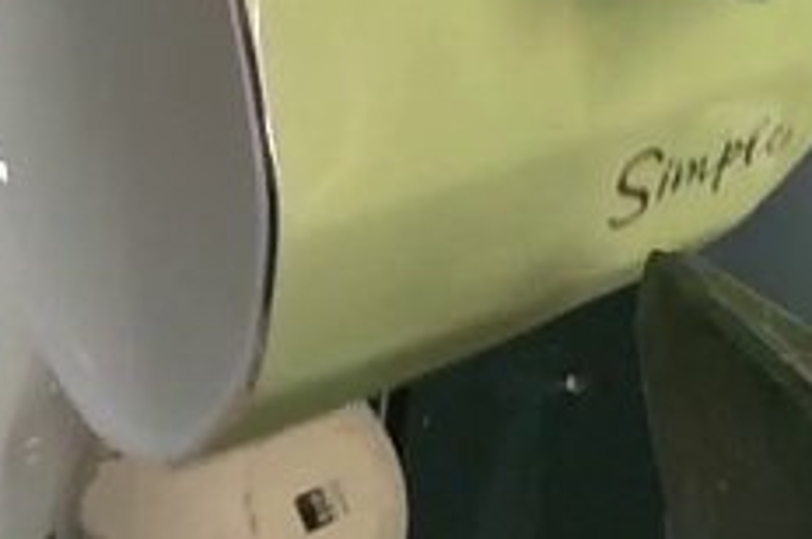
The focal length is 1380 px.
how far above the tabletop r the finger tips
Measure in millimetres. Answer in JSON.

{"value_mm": 315}

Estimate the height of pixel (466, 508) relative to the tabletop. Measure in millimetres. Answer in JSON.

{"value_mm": 0}

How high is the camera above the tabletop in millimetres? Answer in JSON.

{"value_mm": 442}

